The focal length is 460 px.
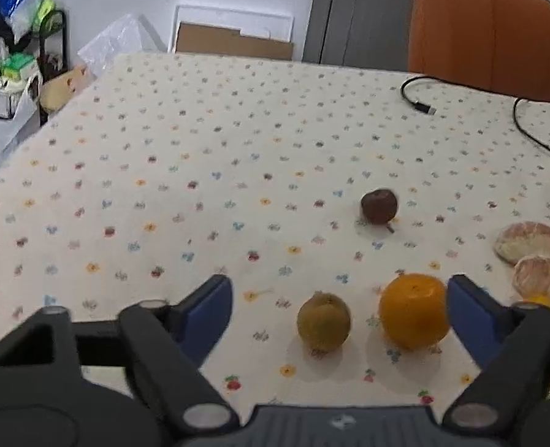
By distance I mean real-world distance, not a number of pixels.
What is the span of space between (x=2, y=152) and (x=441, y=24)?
1515 mm

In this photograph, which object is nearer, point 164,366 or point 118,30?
point 164,366

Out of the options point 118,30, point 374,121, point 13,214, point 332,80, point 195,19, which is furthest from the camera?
point 195,19

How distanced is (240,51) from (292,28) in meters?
0.22

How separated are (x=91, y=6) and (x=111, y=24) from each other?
232 millimetres

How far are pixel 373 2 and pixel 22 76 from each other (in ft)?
4.29

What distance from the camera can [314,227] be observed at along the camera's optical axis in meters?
0.29

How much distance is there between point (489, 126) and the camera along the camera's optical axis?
0.46m

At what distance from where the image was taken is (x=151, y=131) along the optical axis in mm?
363

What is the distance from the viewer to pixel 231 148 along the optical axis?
359 mm

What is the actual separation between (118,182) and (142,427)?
0.865 feet

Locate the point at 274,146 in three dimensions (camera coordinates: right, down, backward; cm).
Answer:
(-0.1, -6.2, -36.7)

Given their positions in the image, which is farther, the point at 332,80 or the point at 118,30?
the point at 118,30

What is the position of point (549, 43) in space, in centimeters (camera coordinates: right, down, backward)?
(50.9, -33.1, -69.3)

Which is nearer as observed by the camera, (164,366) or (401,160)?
(164,366)

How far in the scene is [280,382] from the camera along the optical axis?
19.7 centimetres

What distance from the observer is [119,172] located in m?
0.31

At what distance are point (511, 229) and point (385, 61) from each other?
1555mm

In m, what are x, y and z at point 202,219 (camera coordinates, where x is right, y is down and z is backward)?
(-0.046, -0.002, -0.284)

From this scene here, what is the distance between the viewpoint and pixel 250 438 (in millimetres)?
59

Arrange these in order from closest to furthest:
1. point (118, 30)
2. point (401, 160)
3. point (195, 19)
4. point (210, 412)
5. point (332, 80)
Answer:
point (210, 412), point (401, 160), point (332, 80), point (118, 30), point (195, 19)

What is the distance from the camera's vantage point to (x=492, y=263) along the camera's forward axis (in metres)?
0.28

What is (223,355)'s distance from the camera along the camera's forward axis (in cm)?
20.6
